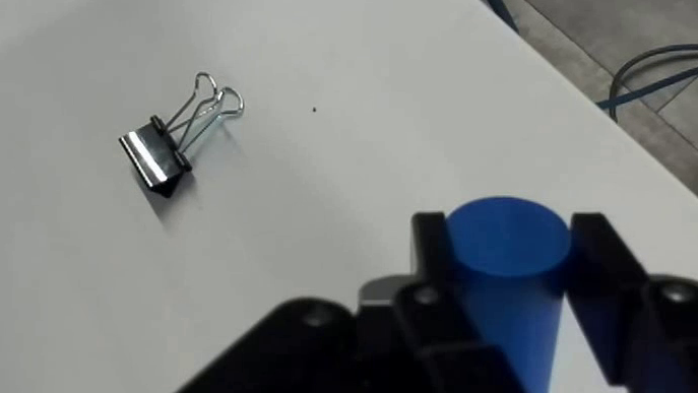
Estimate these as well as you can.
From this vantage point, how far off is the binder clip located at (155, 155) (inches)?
~13.4 inches
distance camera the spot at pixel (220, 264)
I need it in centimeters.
~32.4 centimeters
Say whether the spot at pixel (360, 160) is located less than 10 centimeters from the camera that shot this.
no
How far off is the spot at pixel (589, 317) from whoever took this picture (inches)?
~6.1 inches
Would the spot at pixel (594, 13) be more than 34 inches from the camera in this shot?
yes
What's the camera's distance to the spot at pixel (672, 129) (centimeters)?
~111.0 centimeters
